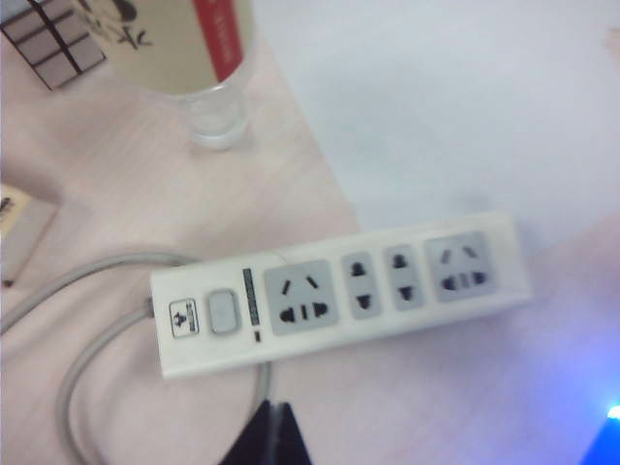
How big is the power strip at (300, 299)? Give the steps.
Actual span ≈ 19.3 cm
Opposite edges: (157, 325), (521, 260)
Span in the image = √((521 - 157)² + (325 - 260)²) = 370 px
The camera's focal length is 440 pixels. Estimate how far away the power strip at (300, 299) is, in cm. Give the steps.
Distance = focal length · actual span / span in the image = 440 · 19.3 / 370 = 23.0 cm
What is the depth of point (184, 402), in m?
0.251
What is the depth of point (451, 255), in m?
0.237
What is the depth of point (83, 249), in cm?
26.2
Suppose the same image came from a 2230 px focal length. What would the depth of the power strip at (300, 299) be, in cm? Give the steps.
Distance = focal length · actual span / span in the image = 2230 · 19.3 / 370 = 116.3 cm
